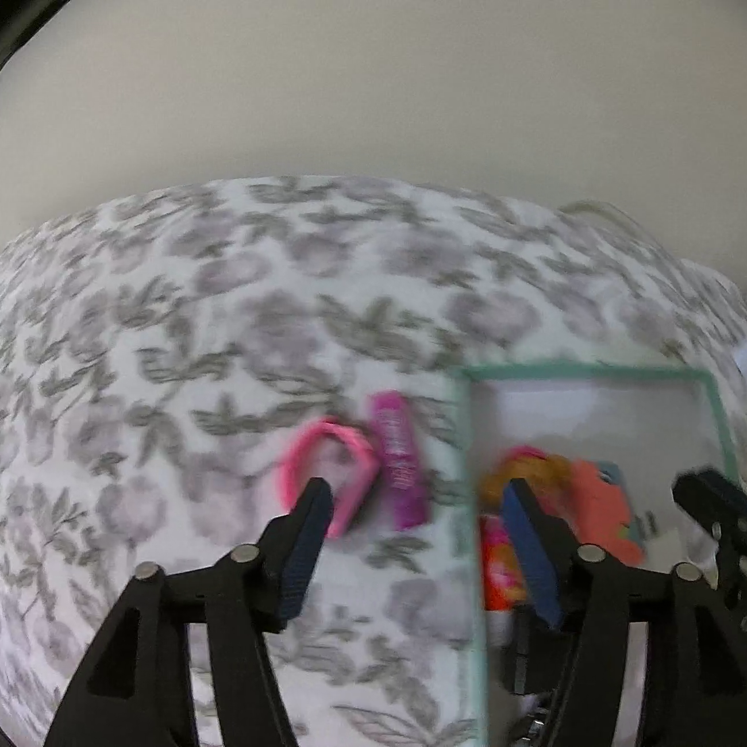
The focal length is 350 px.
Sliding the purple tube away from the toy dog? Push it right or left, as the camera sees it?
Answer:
left
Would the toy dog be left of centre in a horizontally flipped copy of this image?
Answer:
yes
